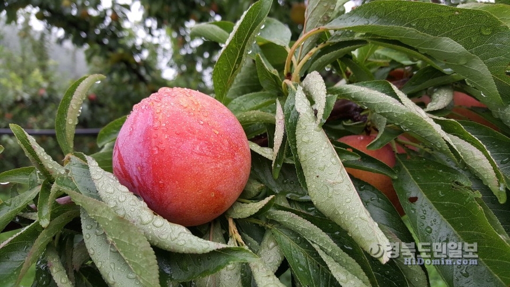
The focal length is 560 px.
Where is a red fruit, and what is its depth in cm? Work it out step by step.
Pixel: (183, 155)
Edge pixels: (133, 109), (233, 202)
Size in pixels = sqrt((233 - 133)^2 + (202 - 109)^2) = 137 px
Actual size: about 6.5 cm
Distance from the camera = focal length * actual size / size in pixels = 560 * 6.5 / 137 = 26.6 cm
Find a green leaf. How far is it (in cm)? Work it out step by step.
Pixel: (332, 180)
Edge pixels: (296, 93), (383, 262)
Size in pixels = sqrt((383 - 296)^2 + (262 - 93)^2) = 190 px
Actual size: about 8.4 cm
Distance from the camera = focal length * actual size / size in pixels = 560 * 8.4 / 190 = 24.8 cm
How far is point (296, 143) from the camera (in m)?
0.26
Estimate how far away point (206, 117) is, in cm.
27.4
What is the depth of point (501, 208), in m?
0.29
